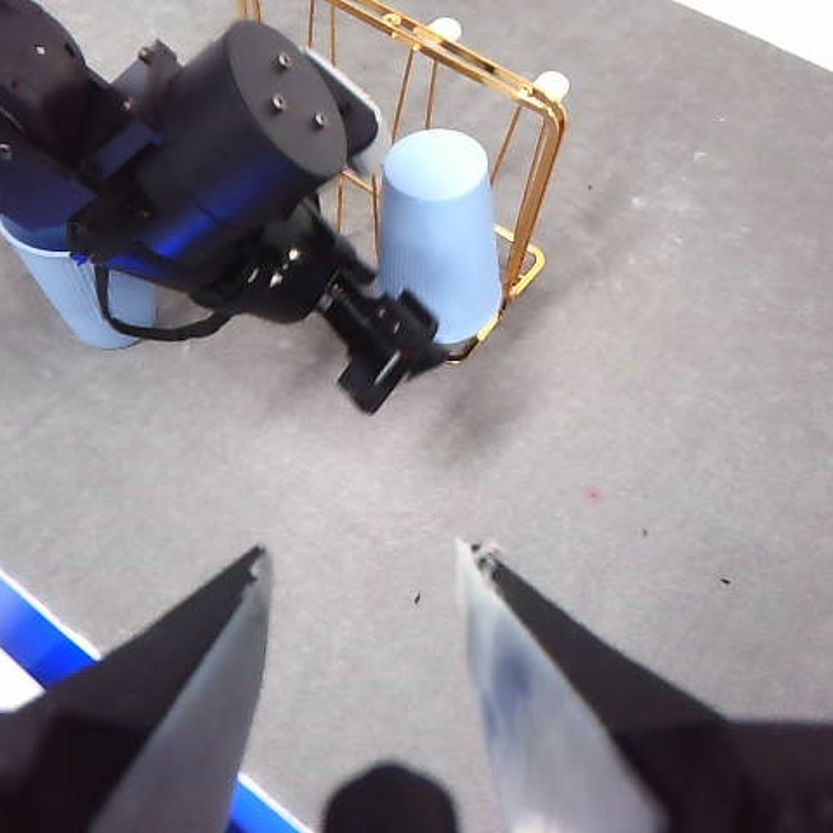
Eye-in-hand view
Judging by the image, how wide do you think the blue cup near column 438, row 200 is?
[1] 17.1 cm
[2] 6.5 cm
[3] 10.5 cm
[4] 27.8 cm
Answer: [2] 6.5 cm
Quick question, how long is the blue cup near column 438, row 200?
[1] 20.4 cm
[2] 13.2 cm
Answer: [2] 13.2 cm
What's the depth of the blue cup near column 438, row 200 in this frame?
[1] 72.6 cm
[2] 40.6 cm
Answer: [2] 40.6 cm
